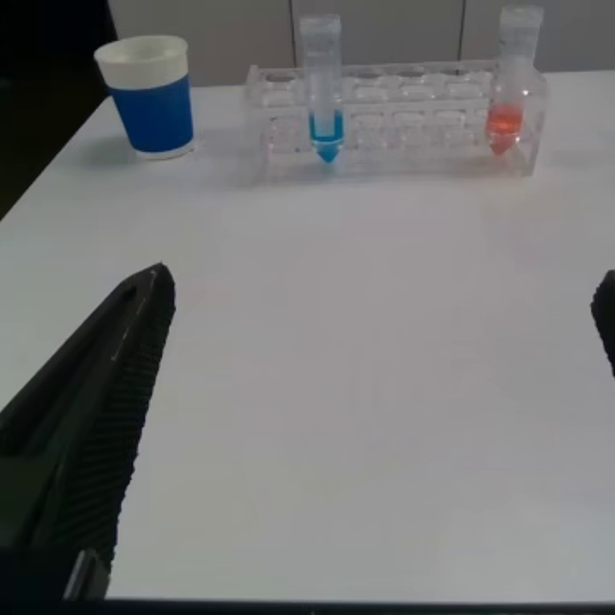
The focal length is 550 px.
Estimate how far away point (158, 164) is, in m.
0.502
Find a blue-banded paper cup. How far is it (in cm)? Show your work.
Pixel: (161, 113)
Edges: (140, 38), (147, 157)
Span in pixels = √((147 - 140)² + (157 - 38)²) = 119 px
Actual span ≈ 10.5 cm
Distance = focal length × actual span / span in pixels = 550 × 10.5 / 119 = 48.5 cm
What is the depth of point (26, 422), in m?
0.078
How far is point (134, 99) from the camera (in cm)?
46.4
